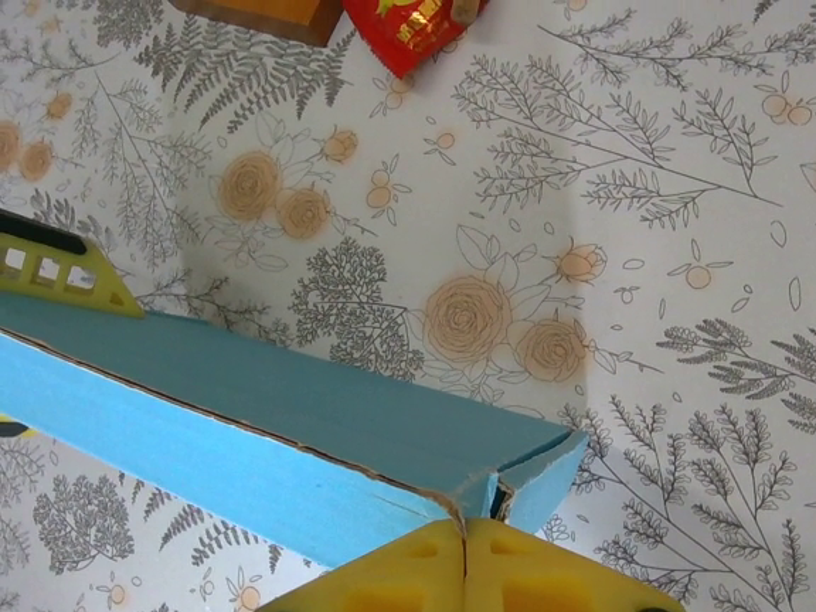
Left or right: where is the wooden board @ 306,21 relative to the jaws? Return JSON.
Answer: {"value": "left"}
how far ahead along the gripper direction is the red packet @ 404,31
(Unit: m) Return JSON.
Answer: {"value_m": 0.230}
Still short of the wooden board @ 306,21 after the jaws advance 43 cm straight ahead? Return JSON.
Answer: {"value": false}
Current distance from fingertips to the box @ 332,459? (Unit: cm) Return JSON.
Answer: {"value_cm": 2.9}
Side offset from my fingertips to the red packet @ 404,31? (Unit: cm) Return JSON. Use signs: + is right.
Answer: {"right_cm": -2.5}
